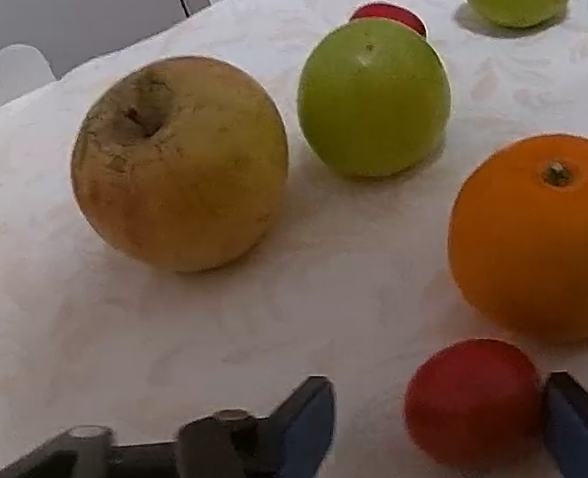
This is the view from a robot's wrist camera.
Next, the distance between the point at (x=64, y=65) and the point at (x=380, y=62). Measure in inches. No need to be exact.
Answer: I get 46 in.
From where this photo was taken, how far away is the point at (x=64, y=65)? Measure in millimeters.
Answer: Somewhere near 1223 mm.
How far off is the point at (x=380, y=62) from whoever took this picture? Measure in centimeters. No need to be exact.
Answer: About 20 cm from the camera.
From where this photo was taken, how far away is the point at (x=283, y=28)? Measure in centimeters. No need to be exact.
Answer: Close to 34 cm.
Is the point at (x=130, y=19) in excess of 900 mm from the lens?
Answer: yes
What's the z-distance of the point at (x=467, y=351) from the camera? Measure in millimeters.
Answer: Close to 146 mm.
